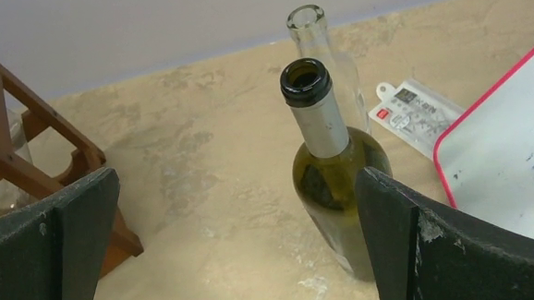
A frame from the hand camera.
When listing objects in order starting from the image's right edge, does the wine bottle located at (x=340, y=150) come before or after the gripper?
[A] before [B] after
A
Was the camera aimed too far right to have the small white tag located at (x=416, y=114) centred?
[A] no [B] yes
A
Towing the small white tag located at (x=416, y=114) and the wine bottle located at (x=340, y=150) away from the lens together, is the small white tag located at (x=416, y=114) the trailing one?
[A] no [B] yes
A
